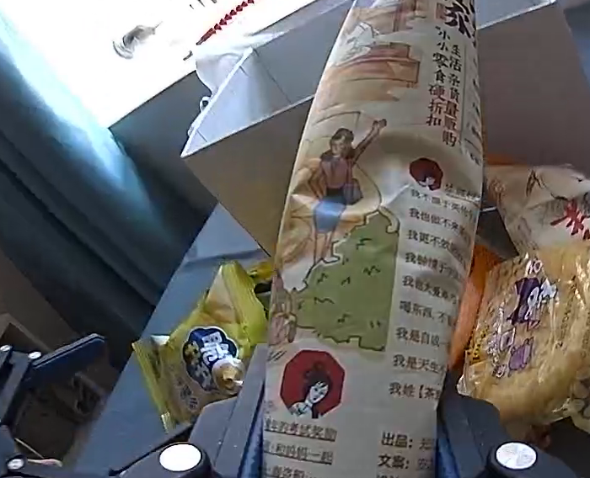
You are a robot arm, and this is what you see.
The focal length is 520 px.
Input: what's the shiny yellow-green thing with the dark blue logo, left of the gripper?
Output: It's a small sealed snack packet.
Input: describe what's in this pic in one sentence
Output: A gripper holds a long beige printed paper bag with Chinese text over a dark surface, with packaged snacks on both sides, an open white box behind and a blue-green curtain at left.
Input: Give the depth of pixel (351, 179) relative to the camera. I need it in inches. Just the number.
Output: 3.8
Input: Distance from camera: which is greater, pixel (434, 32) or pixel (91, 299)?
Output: pixel (91, 299)
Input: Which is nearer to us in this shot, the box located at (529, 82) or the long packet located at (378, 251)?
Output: long packet
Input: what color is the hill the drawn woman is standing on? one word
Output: Green
